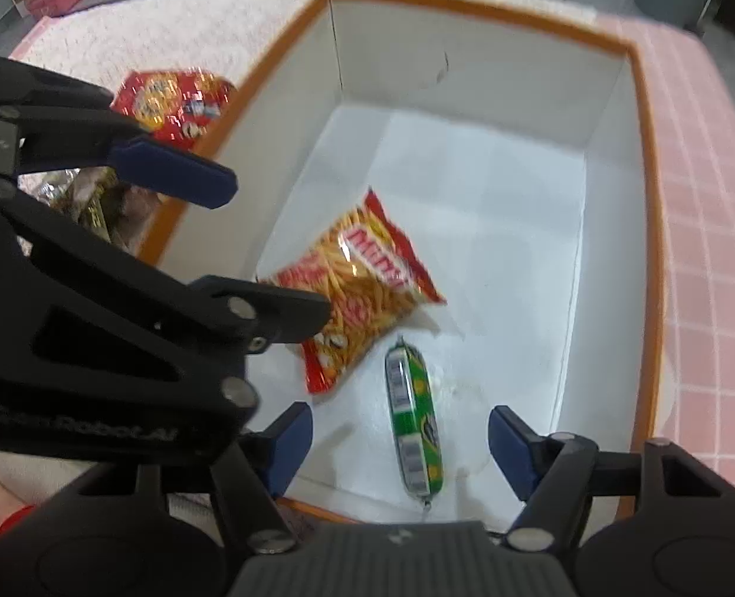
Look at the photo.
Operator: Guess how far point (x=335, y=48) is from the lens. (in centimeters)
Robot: ~29.6 centimeters
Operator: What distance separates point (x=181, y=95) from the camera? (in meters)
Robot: ~0.324 meters
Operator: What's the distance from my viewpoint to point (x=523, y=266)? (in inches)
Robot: ~10.8 inches
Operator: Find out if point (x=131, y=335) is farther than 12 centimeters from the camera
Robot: No
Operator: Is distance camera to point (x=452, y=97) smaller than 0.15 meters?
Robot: No
